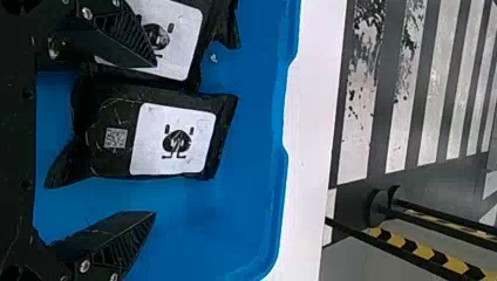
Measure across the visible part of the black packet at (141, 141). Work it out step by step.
Real size ~ 11.8 cm
Opposite edges: (74, 131), (220, 154)
Size in pixels = sqrt((220 - 74)**2 + (154 - 131)**2) = 148 px
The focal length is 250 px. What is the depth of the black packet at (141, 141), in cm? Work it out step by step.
Distance from the camera = focal length * real size / size in pixels = 250 * 11.8 / 148 = 19.9 cm
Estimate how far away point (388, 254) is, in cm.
204.9
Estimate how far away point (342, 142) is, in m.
1.76
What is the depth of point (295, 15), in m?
0.22
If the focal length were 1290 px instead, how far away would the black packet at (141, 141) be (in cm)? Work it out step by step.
Distance from the camera = focal length * real size / size in pixels = 1290 * 11.8 / 148 = 102.9 cm
